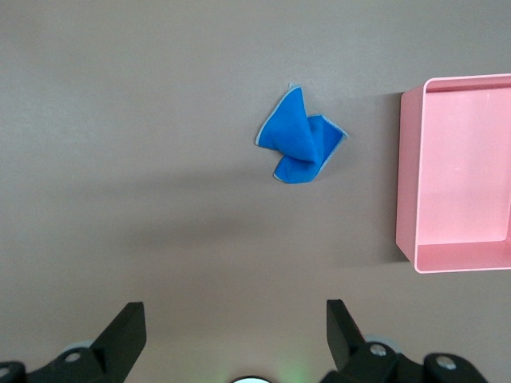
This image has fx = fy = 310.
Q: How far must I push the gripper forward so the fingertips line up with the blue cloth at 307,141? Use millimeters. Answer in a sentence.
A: The approach depth from the fingertips to the blue cloth at 307,141 is about 355 millimeters.
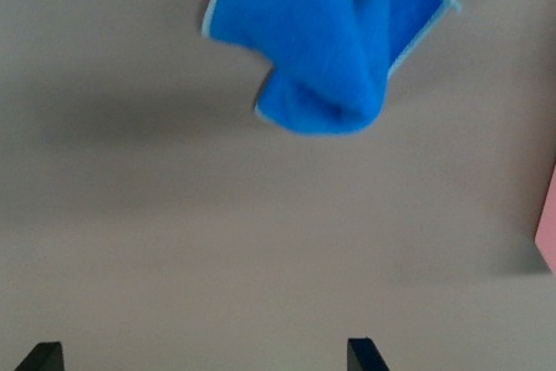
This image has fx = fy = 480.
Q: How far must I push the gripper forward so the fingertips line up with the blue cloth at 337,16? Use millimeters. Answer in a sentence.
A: The approach depth from the fingertips to the blue cloth at 337,16 is about 119 millimeters.
